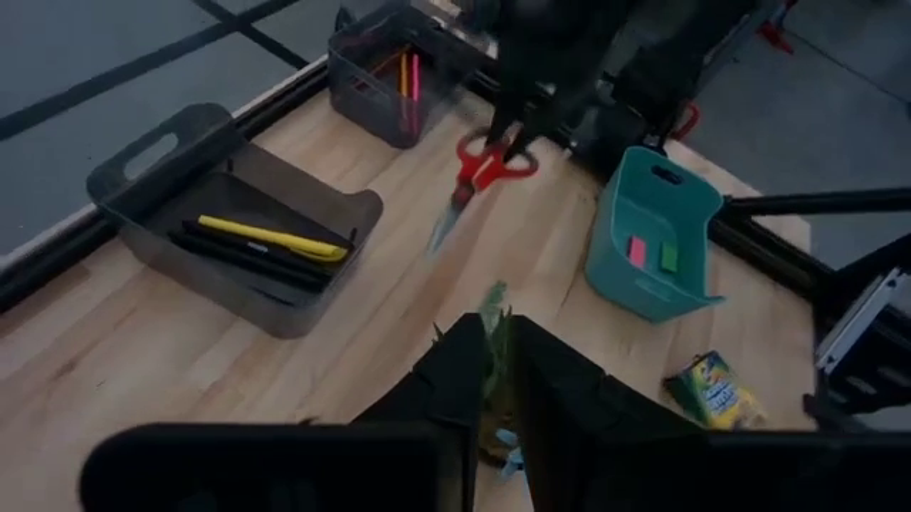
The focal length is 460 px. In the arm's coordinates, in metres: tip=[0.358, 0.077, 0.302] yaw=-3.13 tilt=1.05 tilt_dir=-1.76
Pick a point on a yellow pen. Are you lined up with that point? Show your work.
Yellow pen: at (315, 249)
Where the gripper would land, going straight down: below the picture
Gap right in the picture ≈ -0.061 m
Gap up in the picture ≈ 0.226 m
Picture right, in the arm's axes = (cos(yaw), sin(yaw)) = (cos(-3.13), sin(-3.13)) = (-1.000, -0.012)
Picture up, in the arm's axes = (-sin(yaw), cos(yaw)) = (0.012, -1.000)
Move = gap right × picture right + gap up × picture up = -0.061 × (-1.000, -0.012) + 0.226 × (0.012, -1.000) = (0.064, -0.225) m
Target = tip + move = (0.358, 0.077) + (0.064, -0.225) = (0.422, -0.148) m
Length of the move = √(0.064² + (-0.225)²) = 0.234 m
Lined up (within 0.02 m)? 0.234 ≥ 0.02, so no
